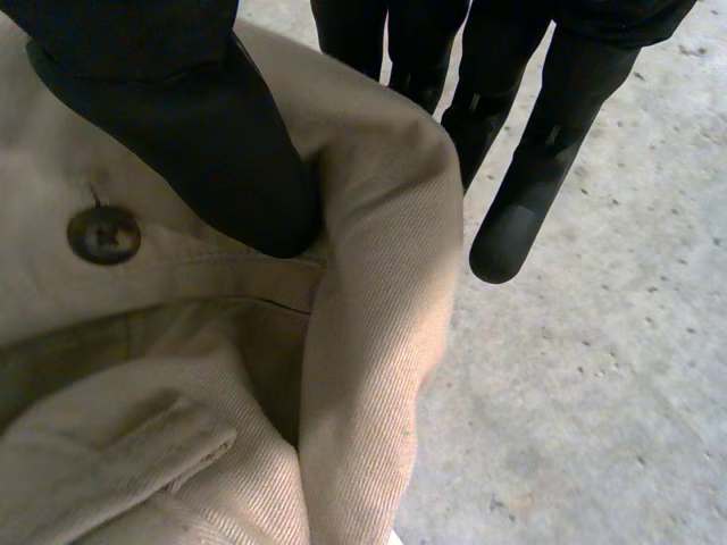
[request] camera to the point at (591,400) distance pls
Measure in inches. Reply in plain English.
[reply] The point at (591,400) sits 17.7 in from the camera.
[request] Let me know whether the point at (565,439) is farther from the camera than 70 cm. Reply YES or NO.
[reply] NO.
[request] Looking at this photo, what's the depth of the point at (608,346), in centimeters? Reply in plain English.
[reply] The point at (608,346) appears at a camera distance of 45.2 cm.
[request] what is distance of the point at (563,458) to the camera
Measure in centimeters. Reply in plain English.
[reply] The point at (563,458) lies at roughly 45.0 cm from the camera.
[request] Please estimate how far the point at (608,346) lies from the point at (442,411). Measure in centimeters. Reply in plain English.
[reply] The straight-line distance between the point at (608,346) and the point at (442,411) is 18.3 cm.
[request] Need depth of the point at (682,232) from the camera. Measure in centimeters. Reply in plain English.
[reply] In this image, the depth of the point at (682,232) is roughly 44.8 cm.
